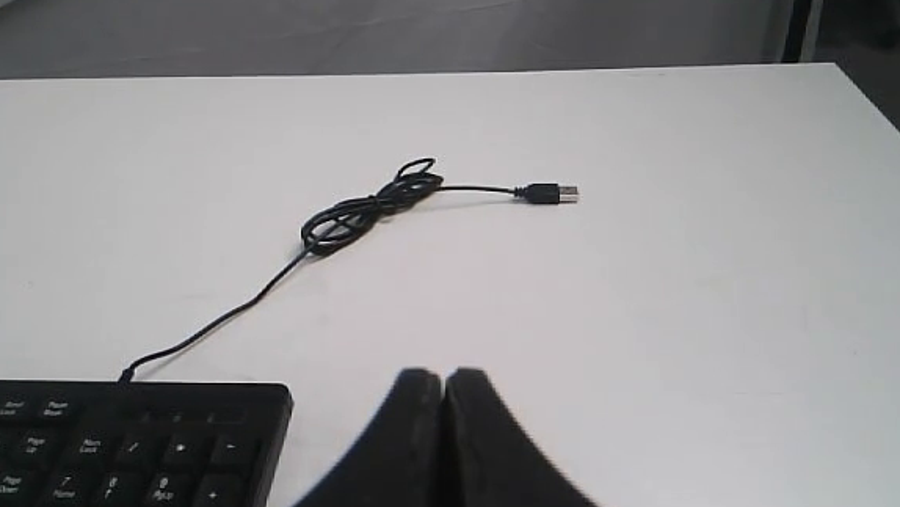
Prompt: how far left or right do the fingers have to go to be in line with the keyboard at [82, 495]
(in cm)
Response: Left: 13.2 centimetres.

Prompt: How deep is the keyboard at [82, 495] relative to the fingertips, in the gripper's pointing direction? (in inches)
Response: 5.7 inches.

